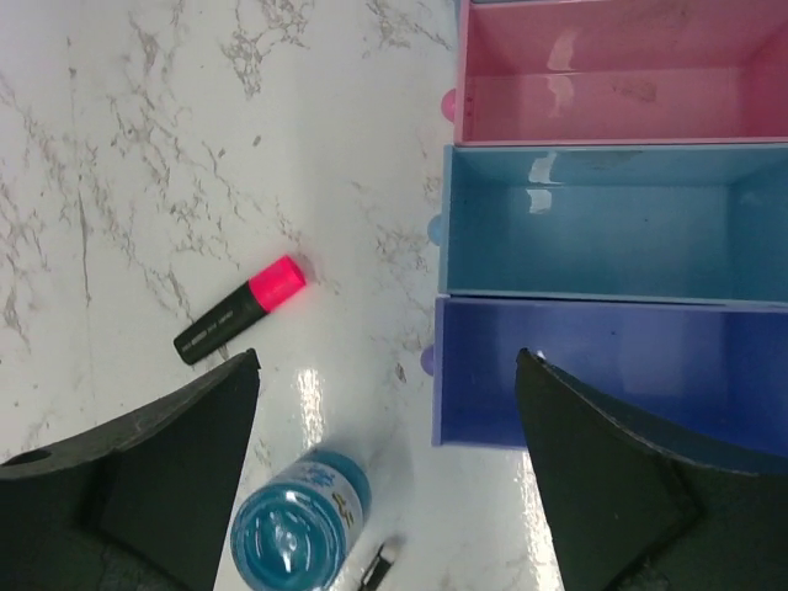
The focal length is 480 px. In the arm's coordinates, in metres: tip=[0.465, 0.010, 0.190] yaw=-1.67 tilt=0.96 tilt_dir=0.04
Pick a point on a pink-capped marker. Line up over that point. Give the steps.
Pink-capped marker: at (280, 280)
Where the gripper would land: (431, 349)
Offset right in the image ≈ -0.100 m
Offset up in the image ≈ 0.045 m
Image right, in the arm's axes = (cos(yaw), sin(yaw)) = (cos(-1.67), sin(-1.67)) = (-0.099, -0.995)
Image up, in the arm's axes = (-sin(yaw), cos(yaw)) = (0.995, -0.099)
Move = offset right * image right + offset up * image up = -0.100 * (-0.099, -0.995) + 0.045 * (0.995, -0.099) = (0.055, 0.095) m
Goal = tip + move = (0.465, 0.010) + (0.055, 0.095) = (0.520, 0.105) m
Length of the move = sqrt(0.055^2 + 0.095^2) = 0.110 m
Lined up to begin with (within 0.02 m)? 0.110 >= 0.02, so no
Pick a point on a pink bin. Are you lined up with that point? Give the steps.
Pink bin: at (557, 70)
Where the gripper would land: (431, 349)
Offset right in the image ≈ 0.079 m
Offset up in the image ≈ 0.174 m
Image right, in the arm's axes = (cos(yaw), sin(yaw)) = (cos(-1.67), sin(-1.67)) = (-0.099, -0.995)
Image up, in the arm's axes = (-sin(yaw), cos(yaw)) = (0.995, -0.099)
Move = offset right * image right + offset up * image up = 0.079 * (-0.099, -0.995) + 0.174 * (0.995, -0.099) = (0.165, -0.096) m
Goal = tip + move = (0.465, 0.010) + (0.165, -0.096) = (0.630, -0.086) m
Length of the move = sqrt(0.165^2 + (-0.096)^2) = 0.191 m
Lined up (within 0.02 m)? 0.191 >= 0.02, so no
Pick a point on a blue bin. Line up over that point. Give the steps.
Blue bin: at (628, 222)
Where the gripper would land: (431, 349)
Offset right in the image ≈ 0.119 m
Offset up in the image ≈ 0.077 m
Image right, in the arm's axes = (cos(yaw), sin(yaw)) = (cos(-1.67), sin(-1.67)) = (-0.099, -0.995)
Image up, in the arm's axes = (-sin(yaw), cos(yaw)) = (0.995, -0.099)
Move = offset right * image right + offset up * image up = 0.119 * (-0.099, -0.995) + 0.077 * (0.995, -0.099) = (0.065, -0.126) m
Goal = tip + move = (0.465, 0.010) + (0.065, -0.126) = (0.530, -0.116) m
Length of the move = sqrt(0.065^2 + (-0.126)^2) = 0.142 m
Lined up to begin with (within 0.02 m)? 0.142 >= 0.02, so no
